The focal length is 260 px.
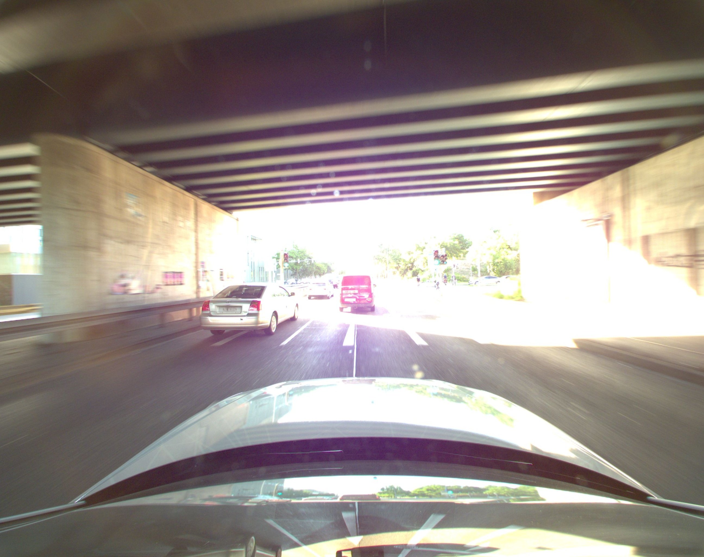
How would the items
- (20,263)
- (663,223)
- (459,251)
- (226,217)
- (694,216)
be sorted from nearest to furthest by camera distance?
(694,216) → (663,223) → (226,217) → (20,263) → (459,251)

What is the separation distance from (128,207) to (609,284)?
15104mm

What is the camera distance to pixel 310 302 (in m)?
17.7

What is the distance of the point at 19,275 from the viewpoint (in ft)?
68.0

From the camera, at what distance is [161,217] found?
8624 millimetres

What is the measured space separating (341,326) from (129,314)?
5.51 m

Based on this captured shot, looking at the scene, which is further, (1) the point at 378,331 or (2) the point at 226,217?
(2) the point at 226,217

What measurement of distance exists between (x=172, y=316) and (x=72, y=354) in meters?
4.12

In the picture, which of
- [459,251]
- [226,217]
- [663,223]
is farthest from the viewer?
[459,251]

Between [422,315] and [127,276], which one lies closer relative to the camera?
[127,276]

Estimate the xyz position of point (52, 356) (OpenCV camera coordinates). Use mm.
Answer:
(-5637, 1463, 4880)

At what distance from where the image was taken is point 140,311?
22.4 ft

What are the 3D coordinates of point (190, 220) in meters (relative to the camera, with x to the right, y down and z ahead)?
(-6.46, -2.16, 10.25)

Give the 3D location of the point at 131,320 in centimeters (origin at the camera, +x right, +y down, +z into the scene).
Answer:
(-631, 120, 736)

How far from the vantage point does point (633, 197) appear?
8088 mm

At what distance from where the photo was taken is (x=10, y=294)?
20.4 meters

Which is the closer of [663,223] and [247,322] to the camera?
[247,322]

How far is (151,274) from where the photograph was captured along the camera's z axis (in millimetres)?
8163

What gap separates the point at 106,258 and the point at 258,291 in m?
3.85

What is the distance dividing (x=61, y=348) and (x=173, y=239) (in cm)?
481

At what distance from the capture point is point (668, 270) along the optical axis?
7.14 m

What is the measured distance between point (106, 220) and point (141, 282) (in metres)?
1.92

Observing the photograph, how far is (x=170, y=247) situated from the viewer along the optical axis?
29.6ft
